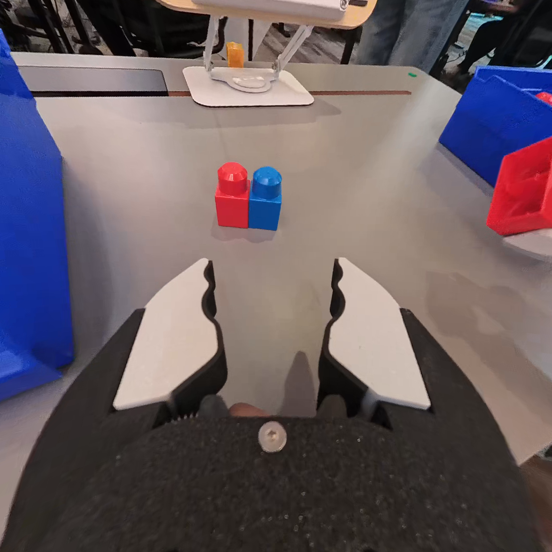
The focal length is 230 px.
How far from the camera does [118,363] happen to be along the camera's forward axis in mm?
68

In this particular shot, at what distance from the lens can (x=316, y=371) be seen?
17.9 centimetres

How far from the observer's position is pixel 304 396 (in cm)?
16.8

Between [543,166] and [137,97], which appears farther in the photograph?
[137,97]

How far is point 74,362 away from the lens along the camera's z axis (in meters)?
0.16

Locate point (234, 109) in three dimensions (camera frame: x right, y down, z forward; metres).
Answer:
(-0.070, -0.283, 0.394)

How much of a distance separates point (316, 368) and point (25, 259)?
20.0cm

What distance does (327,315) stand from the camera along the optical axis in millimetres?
206

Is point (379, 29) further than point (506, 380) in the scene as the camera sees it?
Yes

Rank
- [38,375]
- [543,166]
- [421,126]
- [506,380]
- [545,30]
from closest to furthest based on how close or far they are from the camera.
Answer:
[38,375], [543,166], [506,380], [421,126], [545,30]

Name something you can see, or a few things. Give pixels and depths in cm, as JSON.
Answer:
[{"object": "blue bin", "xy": [30, 239], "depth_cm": 14.7}, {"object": "blue one-stud block", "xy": [265, 200], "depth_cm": 22.1}, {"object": "white stand", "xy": [247, 86], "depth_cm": 42.7}, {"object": "small orange block", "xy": [235, 54], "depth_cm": 47.7}, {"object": "grey table", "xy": [343, 179], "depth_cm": 32.3}, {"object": "red one-stud block", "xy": [232, 198], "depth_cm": 21.8}]

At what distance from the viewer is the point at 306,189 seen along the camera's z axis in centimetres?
30.0

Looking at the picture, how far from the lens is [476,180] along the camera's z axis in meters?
0.36

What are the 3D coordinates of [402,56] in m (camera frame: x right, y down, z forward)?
(0.530, -0.925, 0.974)

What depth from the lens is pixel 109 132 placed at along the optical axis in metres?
0.31

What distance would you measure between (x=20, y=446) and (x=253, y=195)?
23.6cm

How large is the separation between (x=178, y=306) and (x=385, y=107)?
59.3 centimetres

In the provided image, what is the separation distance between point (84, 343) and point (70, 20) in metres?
3.93
